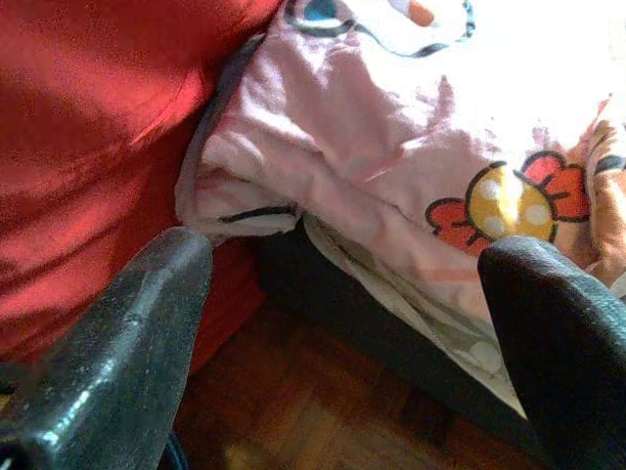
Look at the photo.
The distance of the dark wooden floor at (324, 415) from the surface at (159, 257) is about 0.586 m.
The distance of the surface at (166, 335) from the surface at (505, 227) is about 0.265 m.
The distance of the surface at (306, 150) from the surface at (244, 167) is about 0.053 m.
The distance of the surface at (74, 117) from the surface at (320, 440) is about 0.536 m.
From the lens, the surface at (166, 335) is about 0.073 m away.
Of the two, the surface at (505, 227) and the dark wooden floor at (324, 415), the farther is the dark wooden floor at (324, 415).
